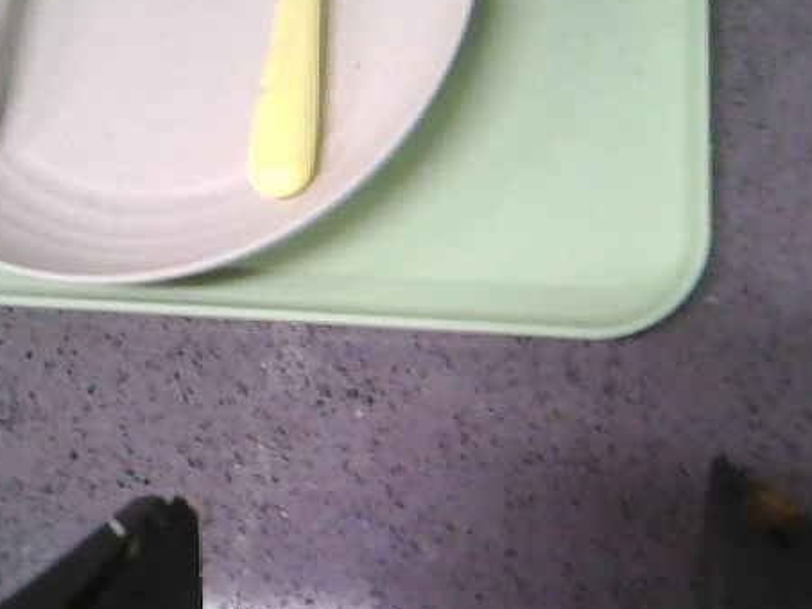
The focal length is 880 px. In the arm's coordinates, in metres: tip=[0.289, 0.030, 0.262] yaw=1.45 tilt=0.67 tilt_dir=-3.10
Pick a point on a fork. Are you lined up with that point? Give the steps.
Fork: at (293, 65)
Where the gripper would land, going straight down: (515, 569)
Gap right in the picture ≈ -0.065 m
Gap up in the picture ≈ 0.163 m
Picture right, in the arm's axes = (cos(yaw), sin(yaw)) = (cos(1.45), sin(1.45)) = (0.121, 0.993)
Picture up, in the arm's axes = (-sin(yaw), cos(yaw)) = (-0.993, 0.121)
Move = gap right × picture right + gap up × picture up = -0.065 × (0.121, 0.993) + 0.163 × (-0.993, 0.121) = (-0.170, -0.045) m
Goal = tip + move = (0.289, 0.030) + (-0.170, -0.045) = (0.119, -0.015) m
Length of the move = √((-0.170)² + (-0.045)²) = 0.176 m
Lined up (within 0.02 m)? 0.176 ≥ 0.02, so no
